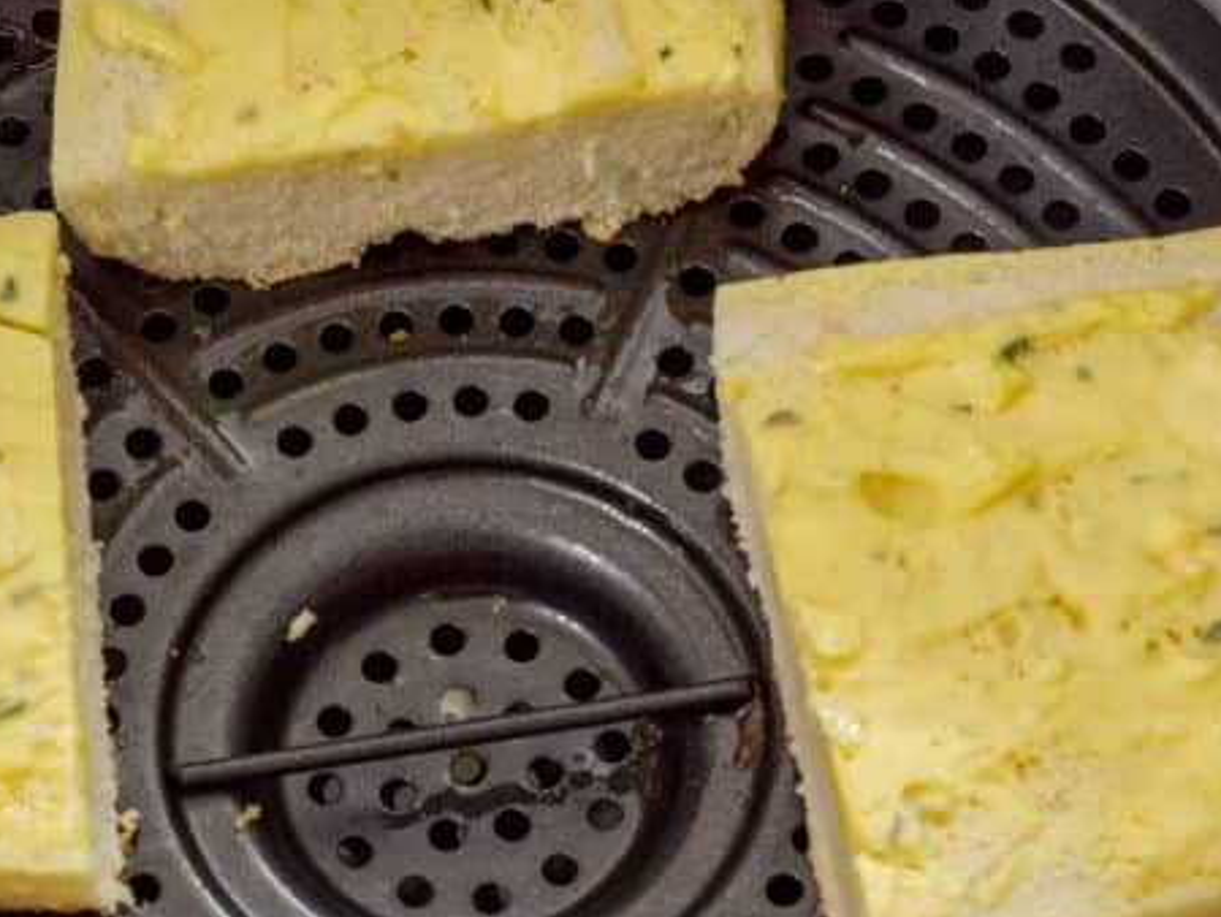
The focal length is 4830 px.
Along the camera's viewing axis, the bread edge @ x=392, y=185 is 61.6 centimetres out.
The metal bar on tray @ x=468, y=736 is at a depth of 58.8 centimetres.
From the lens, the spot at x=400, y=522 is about 61.1 centimetres away.
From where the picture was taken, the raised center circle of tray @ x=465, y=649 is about 60.8 centimetres away.
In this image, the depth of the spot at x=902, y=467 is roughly 58.7 centimetres.
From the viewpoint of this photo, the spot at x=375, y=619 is 61.0 centimetres away.
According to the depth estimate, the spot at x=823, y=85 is 63.3 centimetres from the camera.
